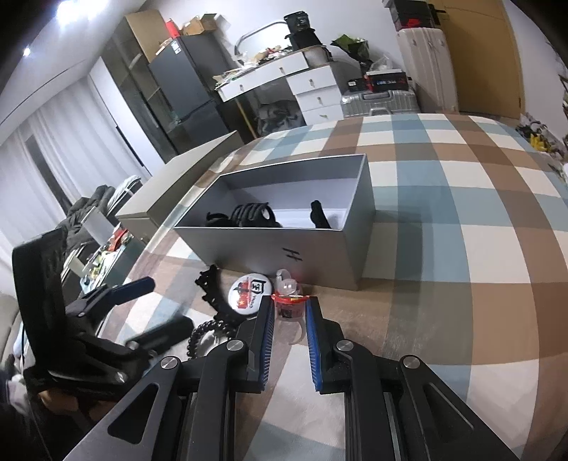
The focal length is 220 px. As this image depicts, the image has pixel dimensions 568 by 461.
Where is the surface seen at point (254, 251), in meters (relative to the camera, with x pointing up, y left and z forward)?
(-0.005, 0.030, 0.175)

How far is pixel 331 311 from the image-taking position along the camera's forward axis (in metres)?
0.156

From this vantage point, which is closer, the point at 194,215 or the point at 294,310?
the point at 294,310

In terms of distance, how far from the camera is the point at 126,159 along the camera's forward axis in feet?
7.764

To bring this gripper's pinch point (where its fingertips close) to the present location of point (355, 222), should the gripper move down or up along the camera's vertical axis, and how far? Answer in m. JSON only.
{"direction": "up", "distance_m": 0.052}

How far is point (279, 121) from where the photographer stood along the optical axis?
1715mm

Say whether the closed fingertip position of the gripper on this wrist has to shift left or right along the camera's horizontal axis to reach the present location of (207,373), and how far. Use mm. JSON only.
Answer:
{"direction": "left", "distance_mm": 29}

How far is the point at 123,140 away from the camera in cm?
217.8

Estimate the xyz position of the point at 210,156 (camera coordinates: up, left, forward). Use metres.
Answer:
(0.232, 0.207, 0.504)

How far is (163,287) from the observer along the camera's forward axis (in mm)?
255

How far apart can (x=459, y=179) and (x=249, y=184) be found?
10.06 inches

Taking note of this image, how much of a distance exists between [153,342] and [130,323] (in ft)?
0.611

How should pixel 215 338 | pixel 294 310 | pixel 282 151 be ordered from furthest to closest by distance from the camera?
pixel 282 151 → pixel 215 338 → pixel 294 310

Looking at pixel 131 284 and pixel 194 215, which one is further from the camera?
pixel 194 215

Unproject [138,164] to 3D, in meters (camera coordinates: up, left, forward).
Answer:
(1.232, 2.299, 2.546)

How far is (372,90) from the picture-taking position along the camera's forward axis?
3.151 feet

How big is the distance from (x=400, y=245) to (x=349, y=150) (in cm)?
21.9

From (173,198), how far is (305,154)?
305mm

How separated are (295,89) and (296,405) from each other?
1713 mm

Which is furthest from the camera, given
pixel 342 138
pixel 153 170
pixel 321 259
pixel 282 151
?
pixel 153 170

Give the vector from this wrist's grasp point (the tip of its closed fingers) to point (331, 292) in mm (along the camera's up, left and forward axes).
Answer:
(0, -31, 39)

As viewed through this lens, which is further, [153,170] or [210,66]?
[153,170]

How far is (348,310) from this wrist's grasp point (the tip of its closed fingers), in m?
0.048

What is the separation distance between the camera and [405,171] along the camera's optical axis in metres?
0.237

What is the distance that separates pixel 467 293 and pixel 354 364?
0.388ft

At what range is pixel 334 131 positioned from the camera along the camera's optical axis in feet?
1.336

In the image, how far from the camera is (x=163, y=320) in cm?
21.3
